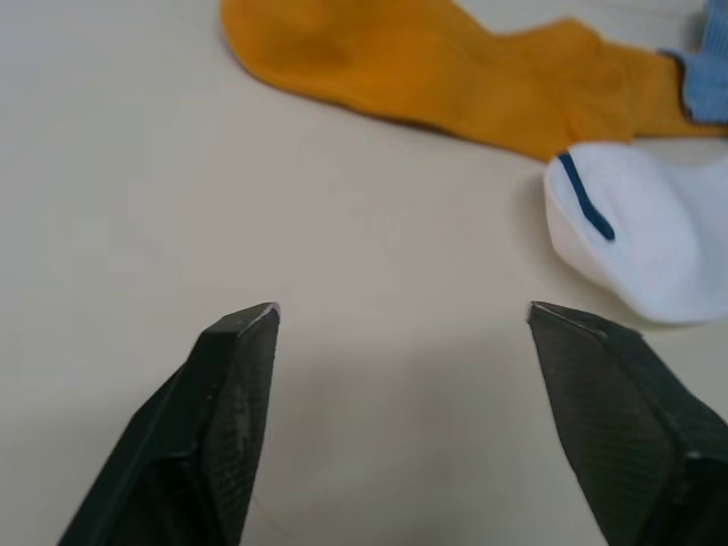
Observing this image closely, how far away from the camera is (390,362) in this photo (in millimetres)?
121

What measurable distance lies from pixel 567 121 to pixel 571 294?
97 millimetres

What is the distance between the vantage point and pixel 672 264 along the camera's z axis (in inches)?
6.90

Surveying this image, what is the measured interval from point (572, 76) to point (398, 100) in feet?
0.34

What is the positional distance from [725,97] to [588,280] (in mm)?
188

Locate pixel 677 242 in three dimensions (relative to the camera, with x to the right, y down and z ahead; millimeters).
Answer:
(127, -12, 178)

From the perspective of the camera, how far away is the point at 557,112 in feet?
0.70

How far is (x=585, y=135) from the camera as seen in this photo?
0.21 m

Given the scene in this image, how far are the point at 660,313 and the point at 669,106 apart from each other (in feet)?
0.51

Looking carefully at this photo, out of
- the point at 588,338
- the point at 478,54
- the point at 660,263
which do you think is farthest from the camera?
the point at 478,54

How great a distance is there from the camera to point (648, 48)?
0.30 m

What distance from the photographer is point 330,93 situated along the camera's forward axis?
186 millimetres

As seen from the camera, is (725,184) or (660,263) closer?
(660,263)

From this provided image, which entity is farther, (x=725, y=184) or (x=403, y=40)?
(x=725, y=184)

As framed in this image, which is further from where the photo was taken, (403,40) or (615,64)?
(615,64)

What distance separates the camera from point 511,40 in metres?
0.23

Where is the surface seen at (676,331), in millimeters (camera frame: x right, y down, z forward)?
(116, 22, 165)

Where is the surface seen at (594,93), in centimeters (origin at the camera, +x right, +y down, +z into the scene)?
(11.8, -9.1, 22.7)

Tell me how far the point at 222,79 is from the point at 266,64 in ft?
0.06

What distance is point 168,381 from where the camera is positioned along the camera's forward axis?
0.07 meters

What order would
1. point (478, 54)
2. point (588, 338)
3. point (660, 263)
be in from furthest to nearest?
1. point (478, 54)
2. point (660, 263)
3. point (588, 338)

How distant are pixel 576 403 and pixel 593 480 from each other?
0.49 inches

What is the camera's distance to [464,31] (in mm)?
208
